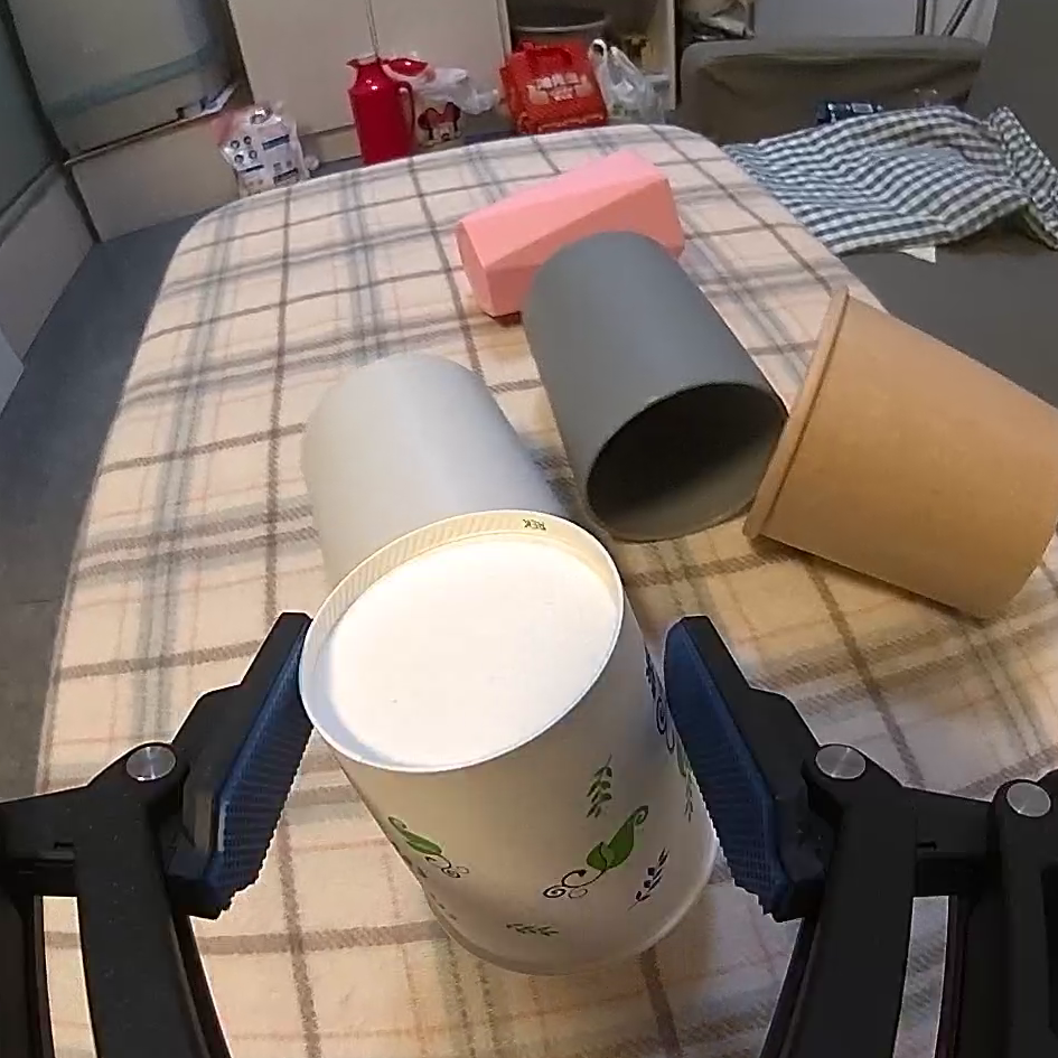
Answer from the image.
the leaf-printed paper cup at (484, 690) vs the pink box at (508, 240), which is further away Answer: the pink box
The grey cup at (671, 421) less wide than 0.1 m? (yes/no) Answer: yes
From the image, estimate how long the grey cup at (671, 421) really is. (Unit: m) Answer: 0.114 m
